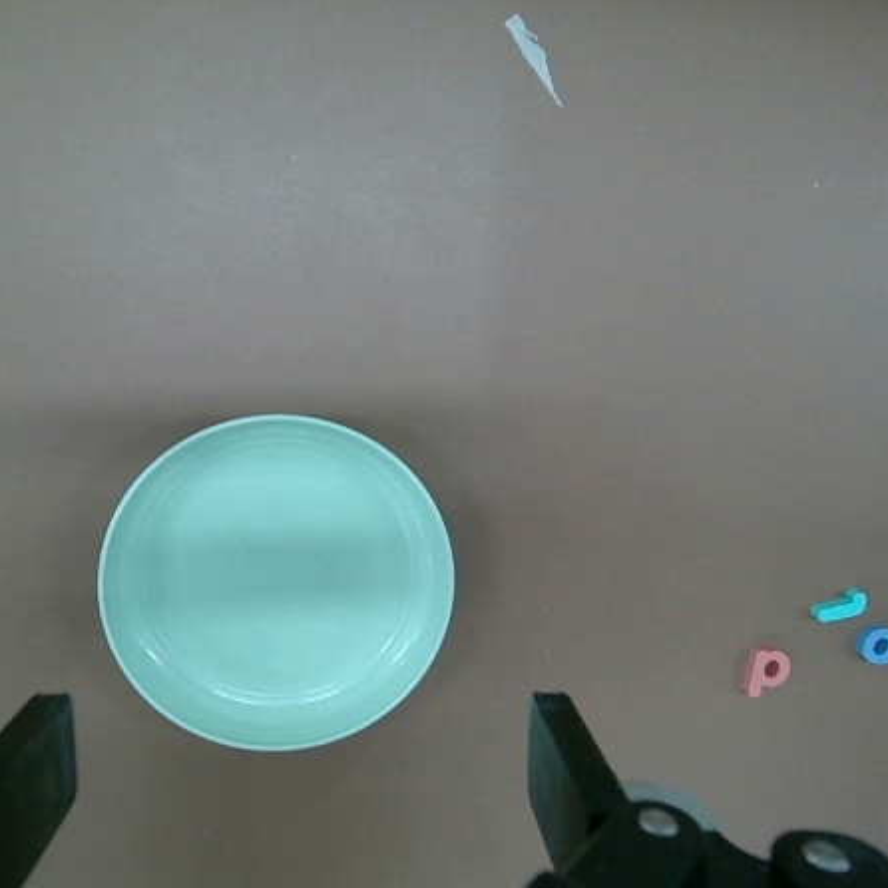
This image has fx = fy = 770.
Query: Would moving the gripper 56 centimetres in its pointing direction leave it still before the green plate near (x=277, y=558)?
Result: No.
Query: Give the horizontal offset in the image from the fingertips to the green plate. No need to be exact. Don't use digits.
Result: Three centimetres left.
